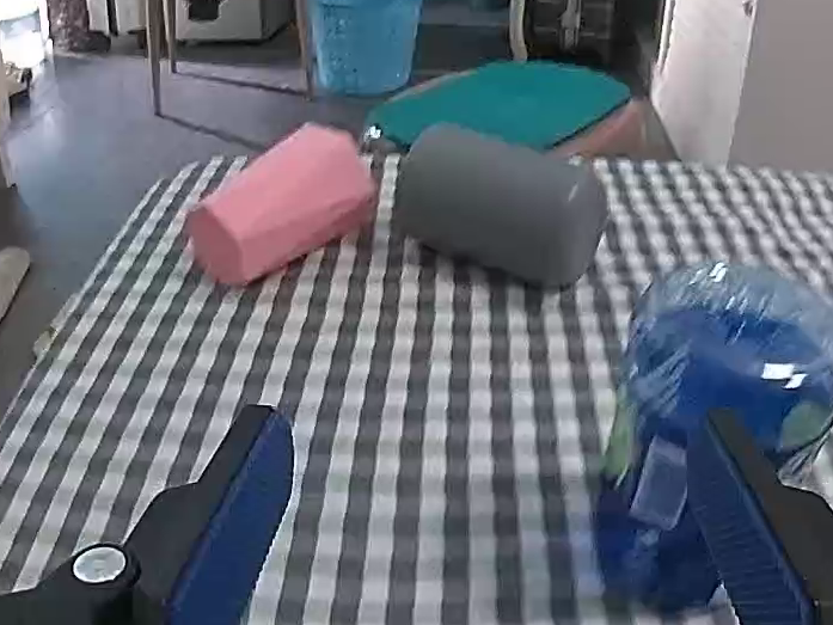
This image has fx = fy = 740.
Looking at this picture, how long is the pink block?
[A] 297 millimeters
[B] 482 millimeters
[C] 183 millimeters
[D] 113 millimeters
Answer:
[D]
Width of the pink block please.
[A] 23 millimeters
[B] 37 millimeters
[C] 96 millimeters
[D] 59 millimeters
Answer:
[D]
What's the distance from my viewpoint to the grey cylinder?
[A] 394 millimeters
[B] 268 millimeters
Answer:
[A]
